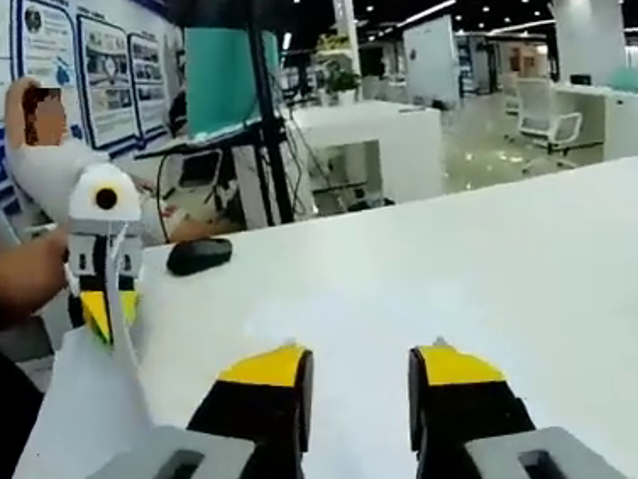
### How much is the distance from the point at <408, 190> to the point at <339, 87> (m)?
approx. 1.5 m

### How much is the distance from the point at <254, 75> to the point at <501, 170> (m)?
approx. 3.1 m

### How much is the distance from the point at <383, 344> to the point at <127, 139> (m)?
approx. 3.3 m

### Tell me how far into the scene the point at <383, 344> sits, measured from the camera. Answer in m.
approx. 0.3 m

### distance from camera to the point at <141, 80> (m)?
approx. 3.1 m

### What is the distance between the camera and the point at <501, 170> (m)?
approx. 3.1 m

